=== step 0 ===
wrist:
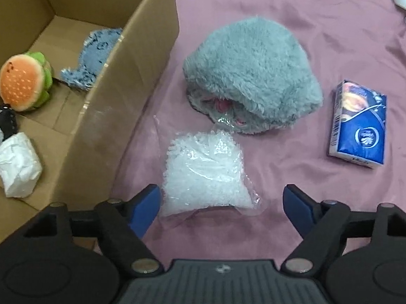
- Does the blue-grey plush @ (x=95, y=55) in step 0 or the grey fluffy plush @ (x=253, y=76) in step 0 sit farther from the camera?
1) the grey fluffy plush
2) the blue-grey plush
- 2
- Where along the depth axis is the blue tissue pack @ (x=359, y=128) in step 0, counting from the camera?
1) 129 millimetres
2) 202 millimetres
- 2
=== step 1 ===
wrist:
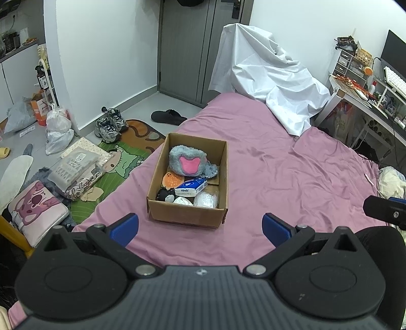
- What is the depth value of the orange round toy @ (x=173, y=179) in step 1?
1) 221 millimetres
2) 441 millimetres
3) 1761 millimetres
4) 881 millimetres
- 2
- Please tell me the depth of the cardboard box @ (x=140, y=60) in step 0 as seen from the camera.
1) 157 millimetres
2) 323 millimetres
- 1
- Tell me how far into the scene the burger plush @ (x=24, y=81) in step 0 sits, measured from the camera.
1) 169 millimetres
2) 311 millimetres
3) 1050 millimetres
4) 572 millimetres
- 1
